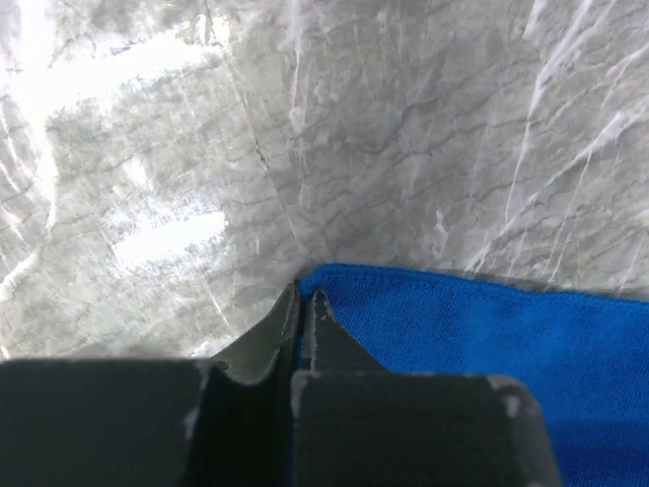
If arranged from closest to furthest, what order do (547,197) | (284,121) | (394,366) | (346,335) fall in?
(346,335)
(284,121)
(547,197)
(394,366)

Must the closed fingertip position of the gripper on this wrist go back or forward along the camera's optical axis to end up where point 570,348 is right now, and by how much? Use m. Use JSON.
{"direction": "forward", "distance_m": 0.021}

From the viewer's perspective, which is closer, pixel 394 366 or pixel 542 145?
pixel 542 145

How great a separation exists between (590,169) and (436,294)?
70 mm

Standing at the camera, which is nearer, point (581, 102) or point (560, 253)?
point (581, 102)

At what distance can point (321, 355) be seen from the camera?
0.082m

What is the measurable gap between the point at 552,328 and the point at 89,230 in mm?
183

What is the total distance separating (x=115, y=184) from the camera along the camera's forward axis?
12.7 centimetres

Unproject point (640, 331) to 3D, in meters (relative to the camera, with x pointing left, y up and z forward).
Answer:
(-0.137, -0.037, 0.169)

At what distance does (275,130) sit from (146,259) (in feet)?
0.213

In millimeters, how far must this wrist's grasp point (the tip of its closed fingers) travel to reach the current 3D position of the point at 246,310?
26

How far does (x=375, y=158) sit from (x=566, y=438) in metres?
0.165

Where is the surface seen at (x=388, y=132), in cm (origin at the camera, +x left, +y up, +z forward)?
(-2.1, 3.6, 12.7)

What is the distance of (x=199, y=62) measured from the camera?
11.3 cm

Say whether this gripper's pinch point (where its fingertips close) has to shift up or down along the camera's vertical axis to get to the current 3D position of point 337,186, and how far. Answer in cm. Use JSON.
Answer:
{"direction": "up", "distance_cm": 3.8}

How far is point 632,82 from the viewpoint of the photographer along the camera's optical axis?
0.414 feet

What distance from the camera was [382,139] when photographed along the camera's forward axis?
12.8cm

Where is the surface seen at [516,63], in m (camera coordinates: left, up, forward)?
(-0.059, 0.056, 0.120)

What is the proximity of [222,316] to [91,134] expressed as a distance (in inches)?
3.04

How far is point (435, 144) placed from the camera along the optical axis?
0.130 meters

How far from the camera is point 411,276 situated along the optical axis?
15.2cm

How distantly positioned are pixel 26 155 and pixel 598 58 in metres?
0.179

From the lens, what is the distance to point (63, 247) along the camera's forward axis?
5.33 inches

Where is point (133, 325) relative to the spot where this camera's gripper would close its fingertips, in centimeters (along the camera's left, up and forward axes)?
(6.8, -1.3, 0.4)

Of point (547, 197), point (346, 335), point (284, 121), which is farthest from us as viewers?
point (547, 197)

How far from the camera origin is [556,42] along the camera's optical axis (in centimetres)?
11.8

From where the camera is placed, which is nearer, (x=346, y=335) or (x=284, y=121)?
(x=346, y=335)
